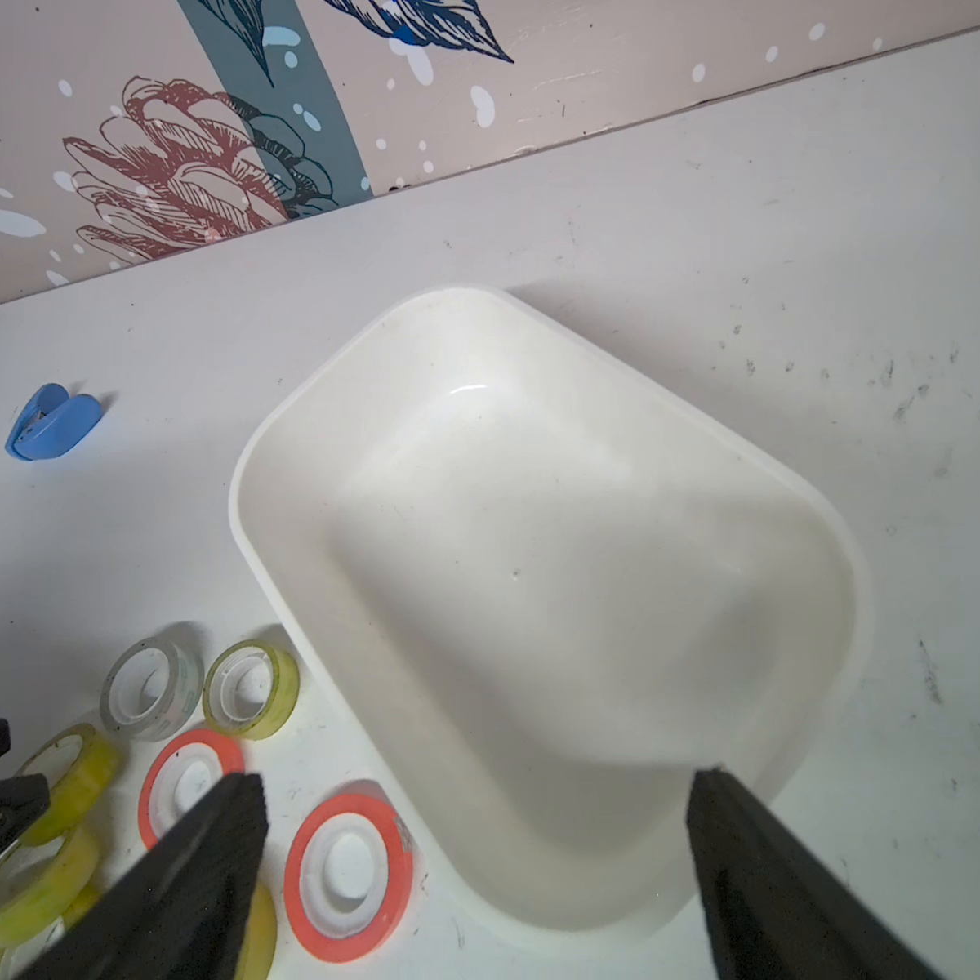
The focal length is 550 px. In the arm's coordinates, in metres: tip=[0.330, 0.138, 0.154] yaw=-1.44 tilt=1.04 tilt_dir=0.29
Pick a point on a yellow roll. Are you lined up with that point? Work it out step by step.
Yellow roll: pixel (36, 879)
Going straight down, the gripper lands at: (571, 828)
Offset right in the image ≈ -0.231 m
Offset up in the image ≈ -0.018 m
Image right, in the arm's axes = (cos(yaw), sin(yaw)) = (cos(-1.44), sin(-1.44)) = (0.130, -0.991)
Image up, in the arm's axes = (-sin(yaw), cos(yaw)) = (0.991, 0.130)
Move = offset right × image right + offset up × image up = -0.231 × (0.130, -0.991) + (-0.018) × (0.991, 0.130) = (-0.048, 0.227) m
Target = tip + move = (0.330, 0.138) + (-0.048, 0.227) = (0.282, 0.365) m
Distance to move = √((-0.048)² + 0.227²) = 0.232 m
Lined up (within 0.02 m)? 0.232 ≥ 0.02, so no
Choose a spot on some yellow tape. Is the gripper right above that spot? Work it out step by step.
Yellow tape: pixel (79, 757)
Going straight down, the gripper lands at: (571, 828)
Offset right in the image ≈ -0.231 m
Offset up in the image ≈ 0.027 m
Image right, in the arm's axes = (cos(yaw), sin(yaw)) = (cos(-1.44), sin(-1.44)) = (0.130, -0.991)
Image up, in the arm's axes = (-sin(yaw), cos(yaw)) = (0.991, 0.130)
Move = offset right × image right + offset up × image up = -0.231 × (0.130, -0.991) + 0.027 × (0.991, 0.130) = (-0.003, 0.232) m
Target = tip + move = (0.330, 0.138) + (-0.003, 0.232) = (0.327, 0.370) m
Distance to move = √((-0.003)² + 0.232²) = 0.232 m
Lined up (within 0.02 m)? 0.232 ≥ 0.02, so no
